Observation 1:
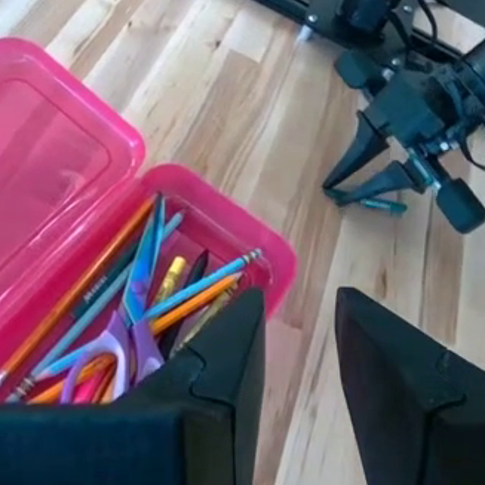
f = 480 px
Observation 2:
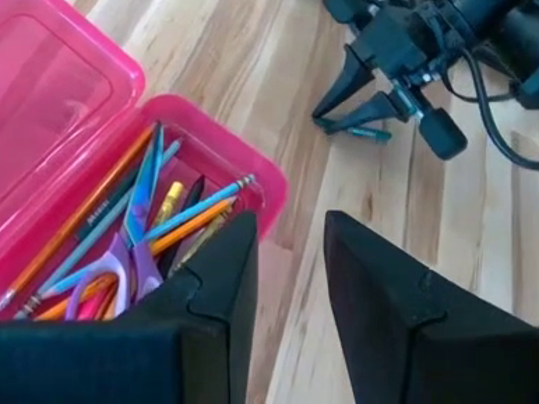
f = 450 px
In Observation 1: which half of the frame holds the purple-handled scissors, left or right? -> left
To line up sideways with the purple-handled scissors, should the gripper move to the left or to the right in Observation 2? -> left
